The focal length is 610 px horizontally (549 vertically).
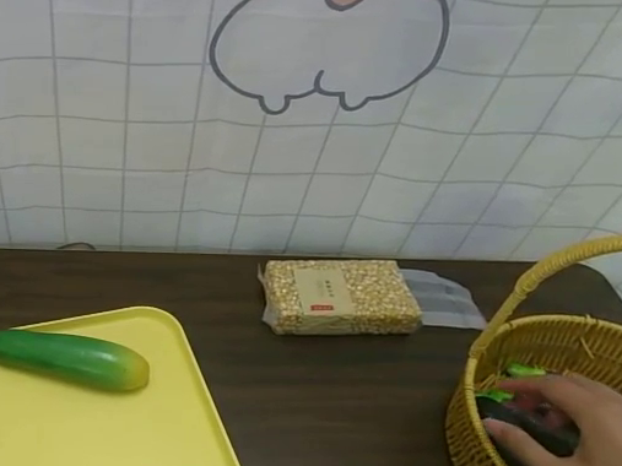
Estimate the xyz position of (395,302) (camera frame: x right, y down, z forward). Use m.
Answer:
(0.087, 0.084, 0.708)

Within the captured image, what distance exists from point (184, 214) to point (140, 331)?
0.181 meters

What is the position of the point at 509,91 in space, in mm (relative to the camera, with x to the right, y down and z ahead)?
(181, -149, 656)

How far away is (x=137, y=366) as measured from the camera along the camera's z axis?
0.572m

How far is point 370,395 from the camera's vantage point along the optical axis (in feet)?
2.164

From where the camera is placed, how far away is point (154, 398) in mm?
568

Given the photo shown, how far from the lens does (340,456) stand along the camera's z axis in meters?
0.579

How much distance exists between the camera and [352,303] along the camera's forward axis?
68.9 centimetres

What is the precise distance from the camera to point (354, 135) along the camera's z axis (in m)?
0.671

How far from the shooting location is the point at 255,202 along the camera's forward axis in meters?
0.722

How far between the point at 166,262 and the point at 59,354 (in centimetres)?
21.7

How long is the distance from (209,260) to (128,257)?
0.338 ft

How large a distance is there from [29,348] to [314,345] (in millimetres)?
310

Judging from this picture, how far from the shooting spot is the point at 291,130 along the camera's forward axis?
25.41 inches

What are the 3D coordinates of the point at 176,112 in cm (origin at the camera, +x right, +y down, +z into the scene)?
(-13.1, -13.4, 59.8)

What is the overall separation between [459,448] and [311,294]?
0.209 metres

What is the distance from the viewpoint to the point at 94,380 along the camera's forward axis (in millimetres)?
562
